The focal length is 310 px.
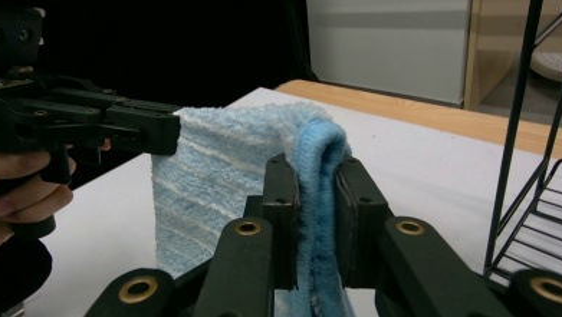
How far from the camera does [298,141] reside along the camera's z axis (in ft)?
0.333

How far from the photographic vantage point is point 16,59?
0.194m

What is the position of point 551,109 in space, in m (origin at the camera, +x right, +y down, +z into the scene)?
(1.187, -0.215, 1.348)

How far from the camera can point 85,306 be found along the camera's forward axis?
1.054ft

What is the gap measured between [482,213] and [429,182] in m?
0.062

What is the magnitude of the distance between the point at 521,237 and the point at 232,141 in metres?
0.273

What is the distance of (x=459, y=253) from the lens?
270 millimetres

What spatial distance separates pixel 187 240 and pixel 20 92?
0.130 m

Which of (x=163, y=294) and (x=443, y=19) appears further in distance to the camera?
(x=443, y=19)

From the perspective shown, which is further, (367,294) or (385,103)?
(385,103)

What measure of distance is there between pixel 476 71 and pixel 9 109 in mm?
1608

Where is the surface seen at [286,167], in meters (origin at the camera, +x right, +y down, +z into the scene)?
(0.002, 0.003, 0.101)

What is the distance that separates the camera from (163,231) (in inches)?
7.01

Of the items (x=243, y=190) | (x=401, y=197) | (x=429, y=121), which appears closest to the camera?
(x=243, y=190)

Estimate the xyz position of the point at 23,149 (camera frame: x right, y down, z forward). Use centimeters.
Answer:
(-13.5, -0.5, 16.4)

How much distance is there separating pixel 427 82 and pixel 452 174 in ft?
4.376

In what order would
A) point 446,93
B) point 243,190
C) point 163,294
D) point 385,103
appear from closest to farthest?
point 163,294 → point 243,190 → point 385,103 → point 446,93

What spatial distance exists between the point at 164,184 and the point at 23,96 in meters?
0.098

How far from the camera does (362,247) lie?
0.078m

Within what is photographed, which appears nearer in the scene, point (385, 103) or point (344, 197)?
point (344, 197)

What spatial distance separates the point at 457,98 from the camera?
1.441 meters

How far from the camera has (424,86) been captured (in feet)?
5.025

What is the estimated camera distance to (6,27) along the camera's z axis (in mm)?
184
